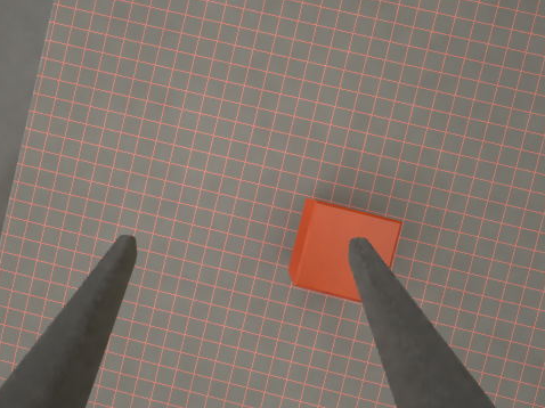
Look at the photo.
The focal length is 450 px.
Is point x=35, y=237 or is the cube at x=331, y=246 the farther one from the camera? Answer in a sentence.
Answer: Of the two, point x=35, y=237 and the cube at x=331, y=246, the farther is point x=35, y=237.
Find the distance between point x=203, y=308 and the camera. Answer in centimeters. Answer in a sentence.
Answer: Point x=203, y=308 is at a depth of 23.8 cm.
Please verify whether the lens is less than 50 cm from point x=389, y=86. Write 1 for yes and 0 for no.
Answer: 1
What distance separates point x=521, y=259 from the camera? Answer in centimeters. Answer in a sentence.
Answer: Point x=521, y=259 has a depth from the camera of 24.3 cm.
Find the distance between the cube at x=331, y=246 and point x=389, y=86. Answer in centimeters. Answer in a sentence.
Answer: The actual distance between the cube at x=331, y=246 and point x=389, y=86 is close to 9.3 cm.
Is distance camera to point x=463, y=336 smaller than 40 cm? Write 1 for yes and 0 for no.
Answer: 1
What depth would a depth sensor at the camera report for point x=486, y=146? Answer in centimeters. Answer in a sentence.
Answer: As far as I can tell, point x=486, y=146 is 24.0 cm from the camera.
